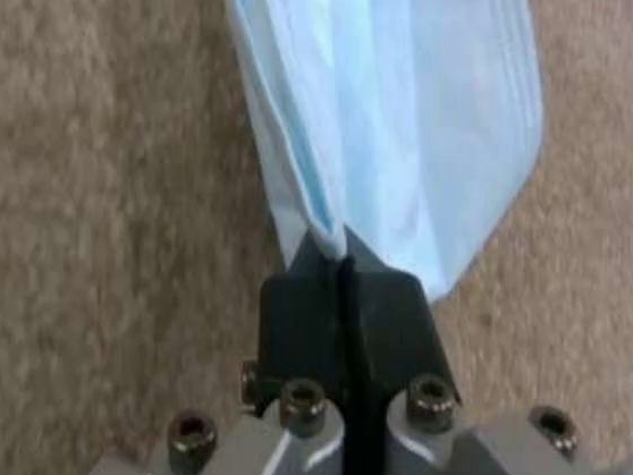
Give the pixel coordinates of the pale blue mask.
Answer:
[382,70]

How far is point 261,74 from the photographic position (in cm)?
14.0

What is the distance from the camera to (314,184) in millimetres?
134

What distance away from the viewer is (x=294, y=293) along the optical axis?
0.392 ft

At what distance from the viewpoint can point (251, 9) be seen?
140 mm

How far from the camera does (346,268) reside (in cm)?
12.9
